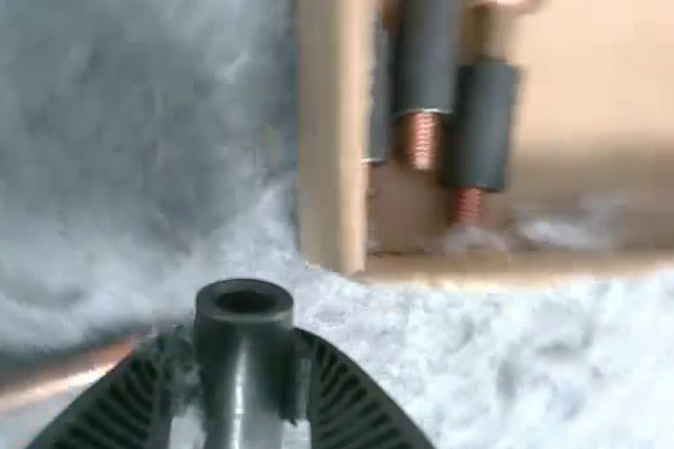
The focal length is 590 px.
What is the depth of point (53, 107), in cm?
16.0
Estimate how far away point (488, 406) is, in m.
0.180
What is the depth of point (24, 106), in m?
0.159
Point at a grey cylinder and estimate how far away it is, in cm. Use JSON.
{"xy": [244, 327], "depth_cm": 10.6}
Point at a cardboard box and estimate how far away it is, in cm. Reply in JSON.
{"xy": [594, 128], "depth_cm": 18.2}
